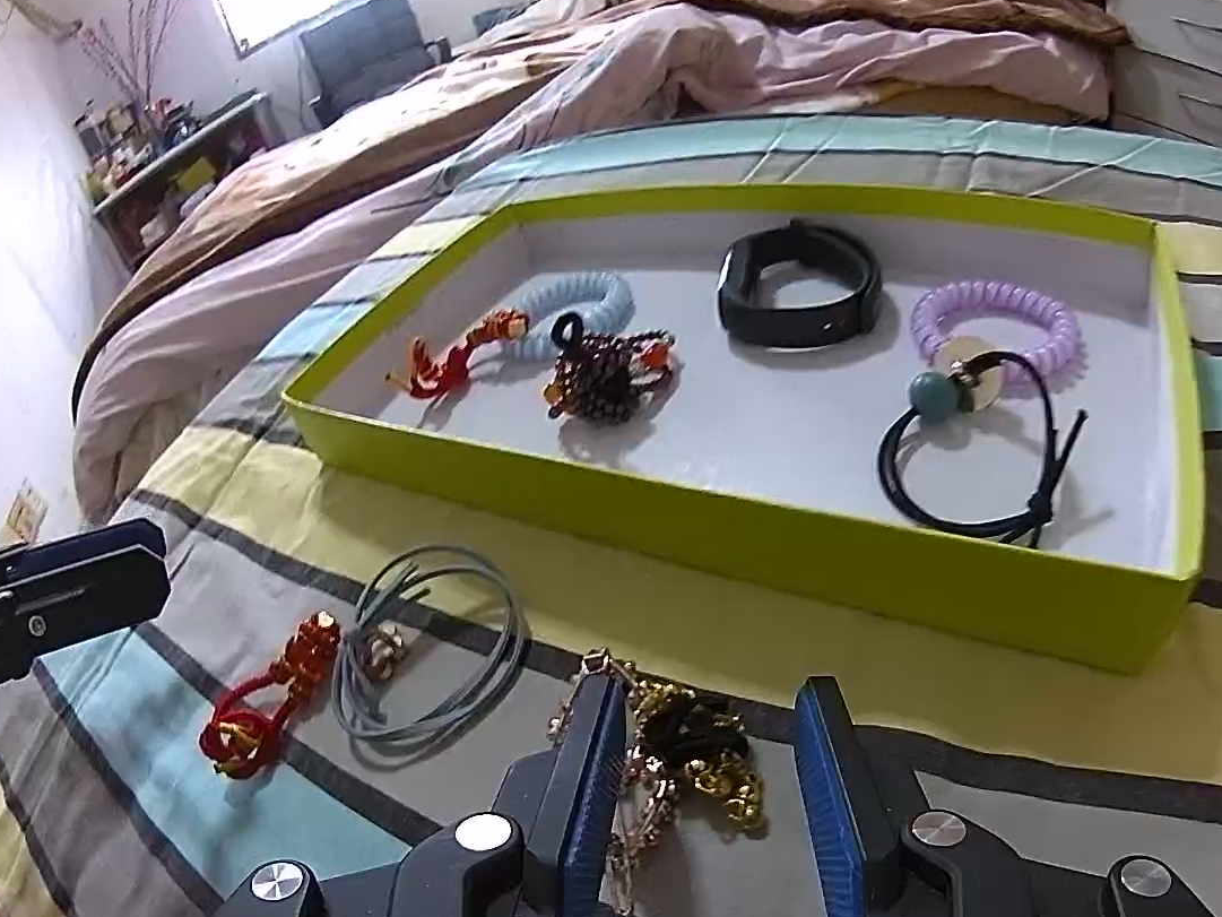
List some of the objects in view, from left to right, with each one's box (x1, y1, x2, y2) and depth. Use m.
- red braided bracelet: [199, 612, 341, 779]; 0.150 m
- green shallow box: [284, 184, 1204, 673]; 0.184 m
- gray cord loop: [332, 544, 529, 769]; 0.170 m
- red braided bracelet: [385, 309, 531, 399]; 0.236 m
- light blue coil hair tie: [501, 271, 634, 363]; 0.248 m
- dark beaded bracelet: [544, 312, 676, 424]; 0.197 m
- gold chain bracelet: [548, 650, 765, 912]; 0.131 m
- black smart wristband: [718, 220, 883, 349]; 0.232 m
- black cord bracelet: [877, 351, 1086, 547]; 0.172 m
- purple coil hair tie: [910, 280, 1083, 380]; 0.202 m

